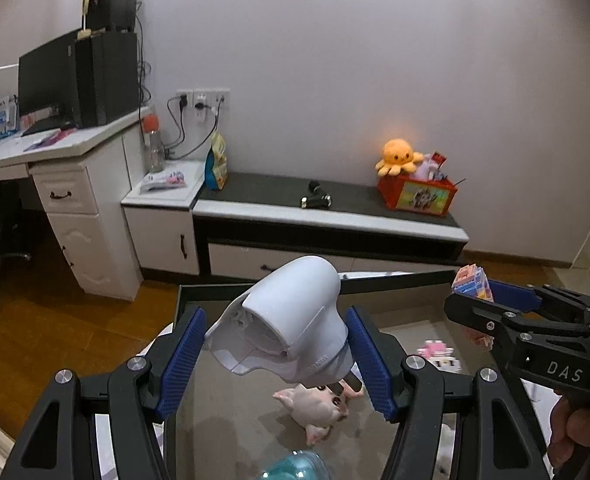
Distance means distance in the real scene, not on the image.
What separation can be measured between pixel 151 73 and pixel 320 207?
97.3cm

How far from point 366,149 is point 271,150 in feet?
1.450

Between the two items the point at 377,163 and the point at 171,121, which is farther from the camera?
the point at 377,163

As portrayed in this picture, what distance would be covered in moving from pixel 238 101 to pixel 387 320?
1083 mm

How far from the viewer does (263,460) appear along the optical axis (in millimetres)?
145

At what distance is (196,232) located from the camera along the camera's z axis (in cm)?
99.9

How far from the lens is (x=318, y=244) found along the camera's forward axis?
1.036 m

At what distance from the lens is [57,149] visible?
1.854 ft

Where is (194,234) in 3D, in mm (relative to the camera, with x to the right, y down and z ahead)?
(-387, -20, 989)

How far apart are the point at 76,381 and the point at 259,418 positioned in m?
0.157

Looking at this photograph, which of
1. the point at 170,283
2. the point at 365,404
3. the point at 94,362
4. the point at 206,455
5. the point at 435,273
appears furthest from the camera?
the point at 170,283

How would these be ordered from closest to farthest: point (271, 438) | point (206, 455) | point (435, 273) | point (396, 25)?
point (206, 455), point (271, 438), point (435, 273), point (396, 25)

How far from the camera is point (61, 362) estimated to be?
690 mm

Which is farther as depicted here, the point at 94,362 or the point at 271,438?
the point at 94,362

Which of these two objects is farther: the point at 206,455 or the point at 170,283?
the point at 170,283

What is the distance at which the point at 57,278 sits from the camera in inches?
39.24

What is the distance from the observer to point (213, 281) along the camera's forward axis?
1.159 meters

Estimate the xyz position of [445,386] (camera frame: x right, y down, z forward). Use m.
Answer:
(0.050, 0.047, 0.068)

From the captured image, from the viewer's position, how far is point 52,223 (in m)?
0.724

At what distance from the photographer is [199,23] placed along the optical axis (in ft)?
2.607

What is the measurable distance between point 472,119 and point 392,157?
1.875 feet

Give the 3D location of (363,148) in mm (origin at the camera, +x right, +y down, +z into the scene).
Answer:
(326, -425, 1176)

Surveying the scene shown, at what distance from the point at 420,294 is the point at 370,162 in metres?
1.068
